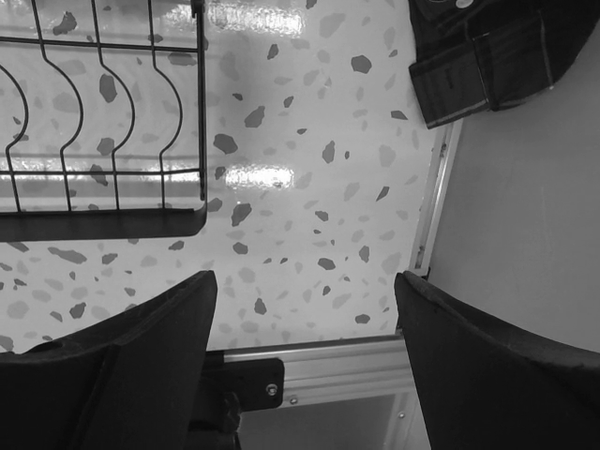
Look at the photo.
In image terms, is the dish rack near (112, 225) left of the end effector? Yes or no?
yes
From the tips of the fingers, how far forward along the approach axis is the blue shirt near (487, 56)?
about 0.219 m
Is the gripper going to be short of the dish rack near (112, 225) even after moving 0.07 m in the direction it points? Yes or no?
yes
